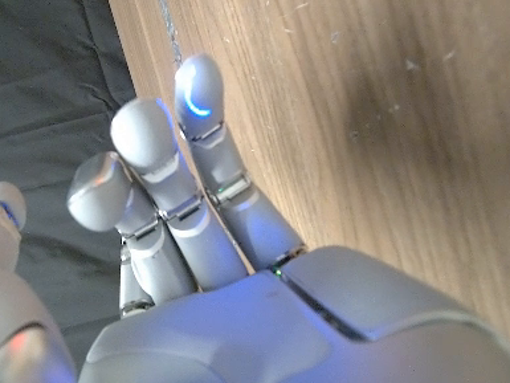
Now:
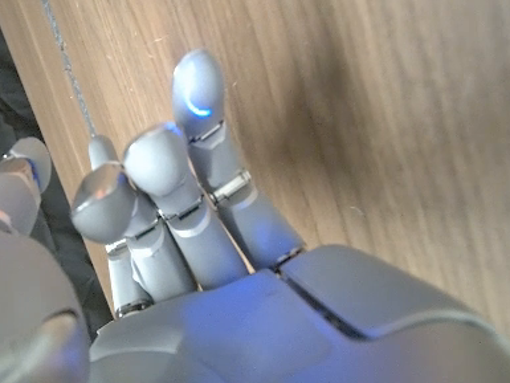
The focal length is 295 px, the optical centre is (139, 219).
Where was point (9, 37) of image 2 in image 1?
[123, 35]
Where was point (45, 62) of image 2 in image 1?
[155, 56]
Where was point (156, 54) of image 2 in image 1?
[296, 28]
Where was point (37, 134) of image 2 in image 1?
hidden
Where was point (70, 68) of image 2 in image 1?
[180, 59]
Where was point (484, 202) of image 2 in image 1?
out of view
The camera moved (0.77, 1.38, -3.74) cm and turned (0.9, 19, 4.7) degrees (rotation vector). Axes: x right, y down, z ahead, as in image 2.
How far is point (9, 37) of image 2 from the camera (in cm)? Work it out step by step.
Match in image 1: (123, 35)
Lens distortion: small, but non-square pixels can throw off triangulation
Depth by eye ≈ 54.7 cm
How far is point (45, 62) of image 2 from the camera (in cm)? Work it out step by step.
Match in image 1: (155, 56)
Lens distortion: small, but non-square pixels can throw off triangulation
Depth by eye ≈ 43.8 cm
